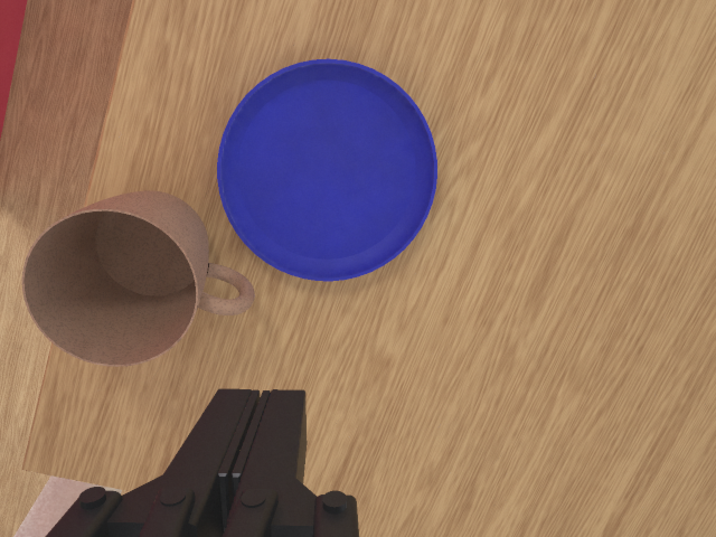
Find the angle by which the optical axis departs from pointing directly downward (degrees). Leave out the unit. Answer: 19
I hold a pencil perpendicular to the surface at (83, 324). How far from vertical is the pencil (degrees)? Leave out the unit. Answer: 88
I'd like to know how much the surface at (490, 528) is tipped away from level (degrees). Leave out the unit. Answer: 0
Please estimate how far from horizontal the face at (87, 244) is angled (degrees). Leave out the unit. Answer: 83
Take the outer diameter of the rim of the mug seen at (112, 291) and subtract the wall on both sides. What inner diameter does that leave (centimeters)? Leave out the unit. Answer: 9
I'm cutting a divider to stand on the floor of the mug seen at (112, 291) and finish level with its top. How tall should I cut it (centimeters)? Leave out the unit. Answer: 10
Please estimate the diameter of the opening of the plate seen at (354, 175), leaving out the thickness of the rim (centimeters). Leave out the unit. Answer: 15
